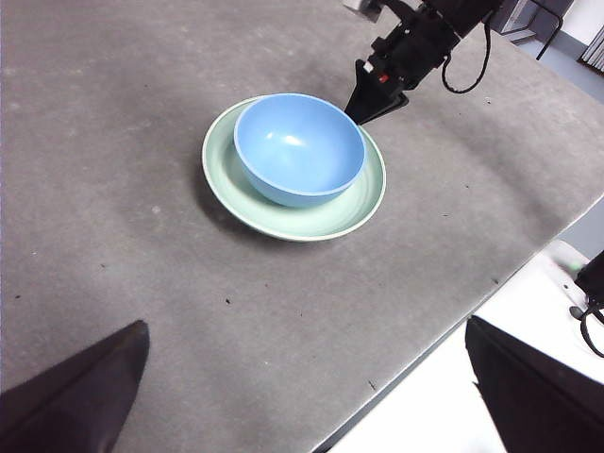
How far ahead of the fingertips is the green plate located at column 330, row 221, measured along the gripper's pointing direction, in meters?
Something like 0.348 m.
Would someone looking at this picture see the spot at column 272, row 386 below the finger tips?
Yes.
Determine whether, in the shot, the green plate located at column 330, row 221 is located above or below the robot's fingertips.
In the shot, the green plate located at column 330, row 221 is above the robot's fingertips.
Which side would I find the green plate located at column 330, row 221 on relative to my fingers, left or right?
right
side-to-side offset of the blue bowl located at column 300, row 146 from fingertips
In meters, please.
It's 0.012 m left.
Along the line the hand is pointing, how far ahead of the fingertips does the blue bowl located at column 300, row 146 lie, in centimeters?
Approximately 42.1 cm.
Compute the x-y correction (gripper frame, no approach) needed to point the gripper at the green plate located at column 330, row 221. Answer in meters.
Move 0.023 m right and 0.092 m down.
